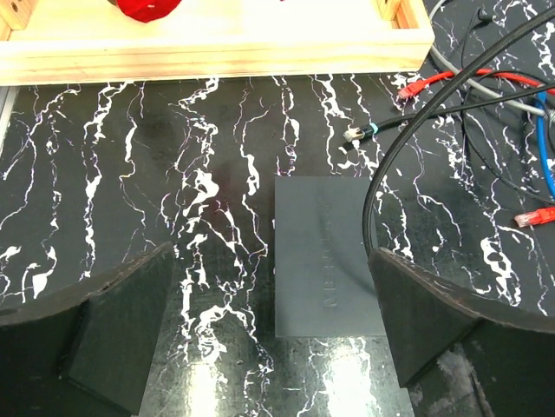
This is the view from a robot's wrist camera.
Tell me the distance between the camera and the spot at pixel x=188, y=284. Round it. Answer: The depth is 33 cm.
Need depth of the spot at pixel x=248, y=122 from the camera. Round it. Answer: About 41 cm from the camera.
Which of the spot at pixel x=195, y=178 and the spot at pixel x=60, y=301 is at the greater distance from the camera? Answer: The spot at pixel x=195, y=178 lies farther out.
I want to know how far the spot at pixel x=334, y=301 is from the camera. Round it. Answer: Approximately 30 cm.
